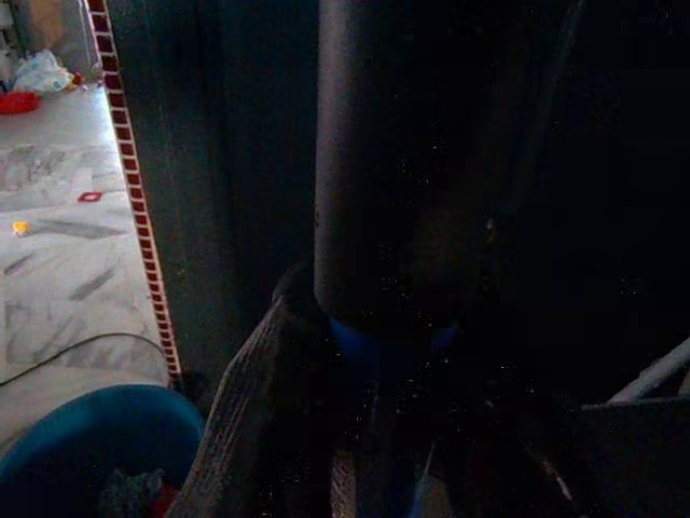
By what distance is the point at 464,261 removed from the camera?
0.057 m

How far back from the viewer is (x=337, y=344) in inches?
2.62

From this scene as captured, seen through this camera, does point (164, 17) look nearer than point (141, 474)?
Yes

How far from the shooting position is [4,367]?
102.4cm

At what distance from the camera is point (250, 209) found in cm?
59.4

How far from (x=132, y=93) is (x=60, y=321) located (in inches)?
36.31

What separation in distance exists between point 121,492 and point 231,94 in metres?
0.712

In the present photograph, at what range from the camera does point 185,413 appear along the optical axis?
28.37 inches

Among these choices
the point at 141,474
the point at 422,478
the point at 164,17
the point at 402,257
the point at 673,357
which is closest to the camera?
the point at 402,257

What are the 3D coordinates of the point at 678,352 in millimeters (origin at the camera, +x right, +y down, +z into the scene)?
(479, 141, 624)

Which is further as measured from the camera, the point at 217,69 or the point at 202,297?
the point at 202,297

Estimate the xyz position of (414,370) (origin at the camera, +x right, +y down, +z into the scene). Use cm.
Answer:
(1.0, 1.7, 6.4)

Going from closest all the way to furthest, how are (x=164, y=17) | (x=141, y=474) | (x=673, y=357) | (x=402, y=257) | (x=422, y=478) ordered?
(x=402, y=257)
(x=422, y=478)
(x=164, y=17)
(x=673, y=357)
(x=141, y=474)

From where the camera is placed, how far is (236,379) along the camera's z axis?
6.1cm

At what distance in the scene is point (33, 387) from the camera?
98.4 centimetres

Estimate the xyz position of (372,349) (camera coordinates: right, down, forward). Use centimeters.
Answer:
(0.4, 1.4, 6.3)

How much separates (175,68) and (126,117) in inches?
3.51

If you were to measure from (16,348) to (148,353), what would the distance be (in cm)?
32.1

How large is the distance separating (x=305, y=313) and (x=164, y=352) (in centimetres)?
75.5

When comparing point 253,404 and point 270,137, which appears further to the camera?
point 270,137

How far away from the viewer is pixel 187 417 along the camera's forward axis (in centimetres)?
72.1

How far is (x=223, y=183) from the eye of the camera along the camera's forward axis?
0.573 meters

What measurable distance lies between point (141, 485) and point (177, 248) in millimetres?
467
